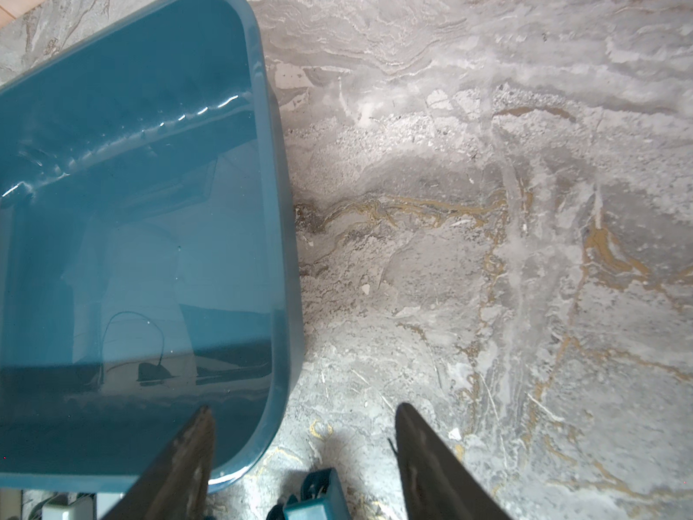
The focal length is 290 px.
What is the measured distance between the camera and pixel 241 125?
0.216 m

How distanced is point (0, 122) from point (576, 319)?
0.423 metres

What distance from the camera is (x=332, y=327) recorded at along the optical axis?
187mm

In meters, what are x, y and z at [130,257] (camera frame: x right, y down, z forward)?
(-0.180, -0.002, 0.219)

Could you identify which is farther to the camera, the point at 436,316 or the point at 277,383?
the point at 436,316

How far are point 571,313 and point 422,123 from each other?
128 millimetres

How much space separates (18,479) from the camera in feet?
0.420

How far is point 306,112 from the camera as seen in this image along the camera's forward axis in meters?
0.209

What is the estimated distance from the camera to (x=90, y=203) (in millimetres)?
235

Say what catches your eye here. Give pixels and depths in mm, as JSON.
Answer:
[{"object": "teal bar", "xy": [313, 495], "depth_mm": 161}]

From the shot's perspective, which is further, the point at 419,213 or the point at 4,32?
the point at 4,32

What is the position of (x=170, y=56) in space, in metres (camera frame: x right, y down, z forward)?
(-0.123, -0.133, 0.187)

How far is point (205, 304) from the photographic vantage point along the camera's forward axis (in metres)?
0.202

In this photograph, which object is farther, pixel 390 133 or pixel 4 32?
pixel 4 32

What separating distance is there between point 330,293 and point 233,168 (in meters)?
0.116

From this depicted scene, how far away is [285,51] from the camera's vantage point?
0.720 feet

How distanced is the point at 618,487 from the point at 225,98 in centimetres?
31.4

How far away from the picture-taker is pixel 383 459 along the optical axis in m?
0.173
